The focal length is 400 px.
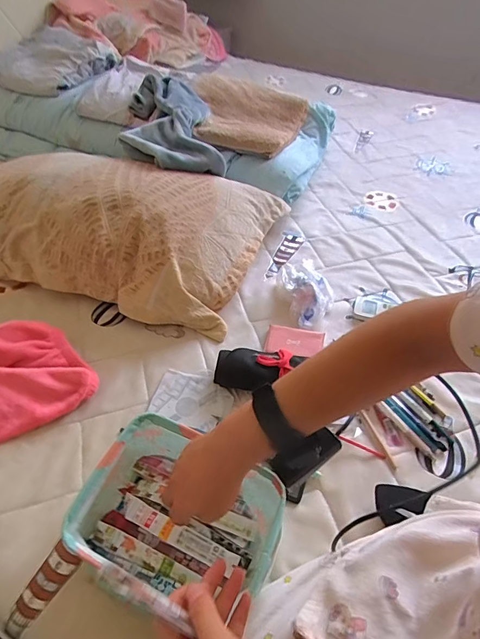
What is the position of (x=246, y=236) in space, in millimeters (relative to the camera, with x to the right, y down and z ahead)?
(13, -173, 820)

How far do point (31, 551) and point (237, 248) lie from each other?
578 millimetres

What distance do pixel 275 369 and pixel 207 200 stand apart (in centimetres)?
37.6

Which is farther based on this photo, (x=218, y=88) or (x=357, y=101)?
(x=357, y=101)

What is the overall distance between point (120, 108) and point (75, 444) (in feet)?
2.791

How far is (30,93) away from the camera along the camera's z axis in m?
1.104

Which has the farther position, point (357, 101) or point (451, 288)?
point (357, 101)

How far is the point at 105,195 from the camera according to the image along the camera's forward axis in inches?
29.58

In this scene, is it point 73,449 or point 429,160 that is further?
point 429,160

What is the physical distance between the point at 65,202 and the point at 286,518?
2.146 ft

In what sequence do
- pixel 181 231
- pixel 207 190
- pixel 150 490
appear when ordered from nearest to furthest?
pixel 150 490, pixel 181 231, pixel 207 190

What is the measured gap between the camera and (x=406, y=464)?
572 mm

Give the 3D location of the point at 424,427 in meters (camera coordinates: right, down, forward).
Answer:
(0.283, 0.166, 0.608)

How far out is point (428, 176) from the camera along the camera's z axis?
3.838 ft

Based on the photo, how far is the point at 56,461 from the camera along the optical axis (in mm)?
567

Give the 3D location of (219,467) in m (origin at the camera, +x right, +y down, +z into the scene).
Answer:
(-0.020, 0.143, 0.381)

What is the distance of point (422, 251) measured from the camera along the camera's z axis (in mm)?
913

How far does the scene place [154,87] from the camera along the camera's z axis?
1.017 m

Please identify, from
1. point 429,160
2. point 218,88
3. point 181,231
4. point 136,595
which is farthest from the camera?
point 429,160

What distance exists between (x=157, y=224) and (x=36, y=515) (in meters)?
0.485

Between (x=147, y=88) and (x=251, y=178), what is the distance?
1.221 feet

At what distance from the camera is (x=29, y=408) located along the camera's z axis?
59.7 centimetres

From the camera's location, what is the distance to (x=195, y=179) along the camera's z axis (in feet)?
2.675
